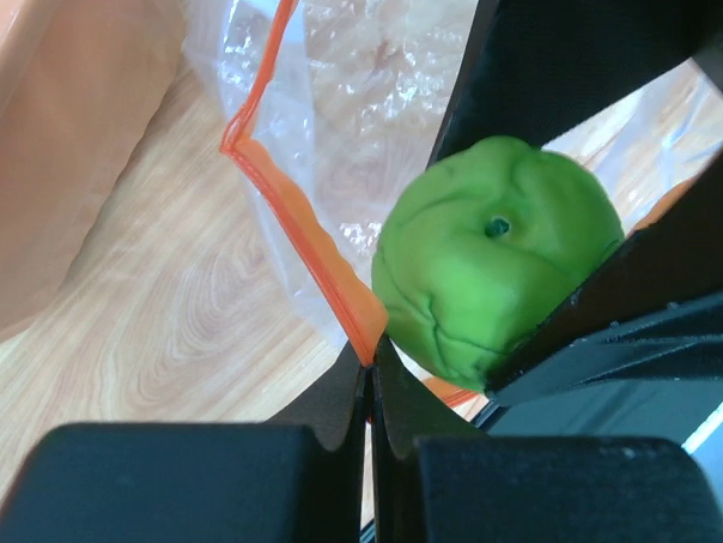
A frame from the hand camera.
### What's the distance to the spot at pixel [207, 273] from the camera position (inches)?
10.8in, roughly.

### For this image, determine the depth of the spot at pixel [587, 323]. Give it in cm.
The depth is 7.9cm.

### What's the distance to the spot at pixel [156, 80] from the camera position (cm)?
Its depth is about 21.5cm.

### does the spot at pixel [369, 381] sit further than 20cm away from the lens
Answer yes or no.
no

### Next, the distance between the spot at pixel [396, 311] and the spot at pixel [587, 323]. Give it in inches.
Roughly 1.8in in a straight line.

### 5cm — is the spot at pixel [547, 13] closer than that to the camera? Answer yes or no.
no

